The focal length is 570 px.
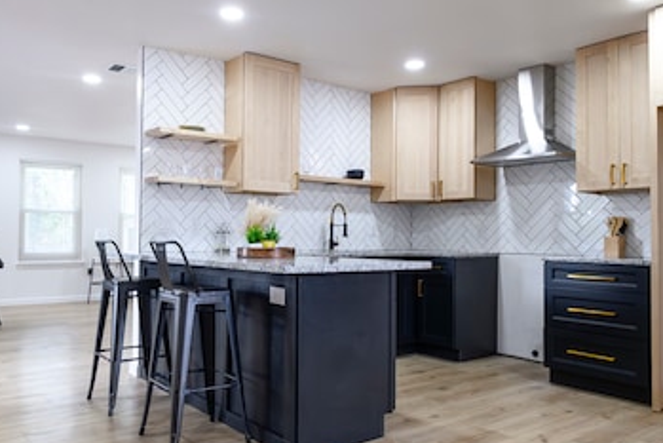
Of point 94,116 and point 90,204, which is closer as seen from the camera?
point 94,116

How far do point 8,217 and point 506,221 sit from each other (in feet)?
22.5

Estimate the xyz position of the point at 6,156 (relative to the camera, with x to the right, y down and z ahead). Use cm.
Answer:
(-476, -94, 807)

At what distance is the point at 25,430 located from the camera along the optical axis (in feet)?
9.86

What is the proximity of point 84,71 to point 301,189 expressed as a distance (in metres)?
2.23

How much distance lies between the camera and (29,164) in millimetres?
8338

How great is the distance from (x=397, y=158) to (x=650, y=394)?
9.40 feet

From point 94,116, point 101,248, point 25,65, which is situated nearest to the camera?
point 101,248

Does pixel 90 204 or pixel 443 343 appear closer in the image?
pixel 443 343

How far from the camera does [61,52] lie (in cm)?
448

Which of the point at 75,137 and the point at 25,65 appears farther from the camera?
the point at 75,137

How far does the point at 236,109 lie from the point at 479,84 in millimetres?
2268

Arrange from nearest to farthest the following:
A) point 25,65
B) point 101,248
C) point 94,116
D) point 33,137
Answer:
point 101,248 < point 25,65 < point 94,116 < point 33,137

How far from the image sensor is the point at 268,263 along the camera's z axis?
299 cm

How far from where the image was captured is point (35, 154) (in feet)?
27.4

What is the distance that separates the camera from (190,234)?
4.54 meters

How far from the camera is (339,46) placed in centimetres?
443

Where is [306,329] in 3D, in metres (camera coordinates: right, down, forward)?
(-0.13, 0.52, 2.74)

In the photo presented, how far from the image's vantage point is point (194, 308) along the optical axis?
2773mm

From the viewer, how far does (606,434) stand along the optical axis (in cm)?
323

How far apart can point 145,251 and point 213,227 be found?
725 millimetres

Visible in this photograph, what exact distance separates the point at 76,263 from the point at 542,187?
6925 millimetres

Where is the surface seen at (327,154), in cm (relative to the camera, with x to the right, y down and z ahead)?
(-5, -63, 547)
